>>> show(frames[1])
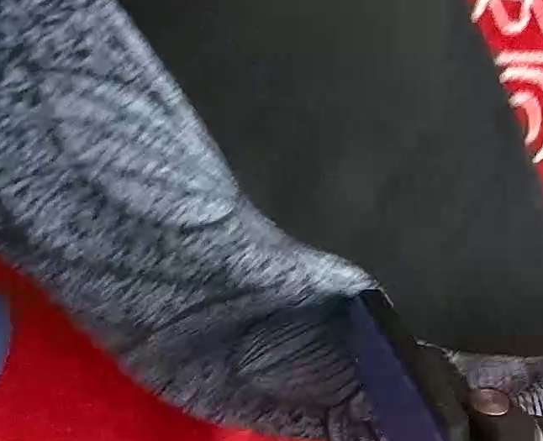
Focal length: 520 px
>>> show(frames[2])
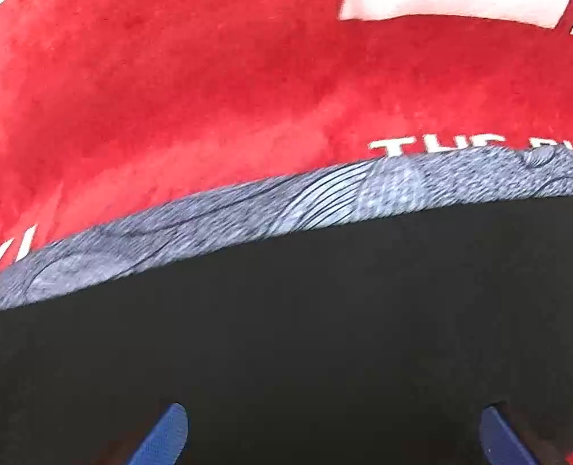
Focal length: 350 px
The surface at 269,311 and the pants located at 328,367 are 3.4 cm apart.
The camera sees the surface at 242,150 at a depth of 19.9 cm.
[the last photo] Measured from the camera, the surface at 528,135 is 19.1 cm away.
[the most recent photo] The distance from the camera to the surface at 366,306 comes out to 14.0 cm.
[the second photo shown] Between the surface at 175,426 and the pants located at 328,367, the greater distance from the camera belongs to the pants located at 328,367.
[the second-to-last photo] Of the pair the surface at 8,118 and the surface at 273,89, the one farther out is the surface at 273,89.
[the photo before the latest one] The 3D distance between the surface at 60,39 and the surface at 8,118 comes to 1.9 cm.
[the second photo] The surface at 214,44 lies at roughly 16.6 cm from the camera.
